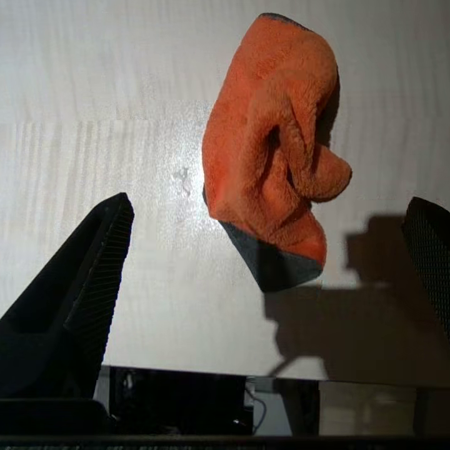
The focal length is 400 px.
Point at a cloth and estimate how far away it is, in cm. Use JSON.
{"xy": [274, 150], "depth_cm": 25.1}
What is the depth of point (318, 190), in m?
0.281
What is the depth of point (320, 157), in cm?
27.2
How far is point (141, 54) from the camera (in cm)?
32.2
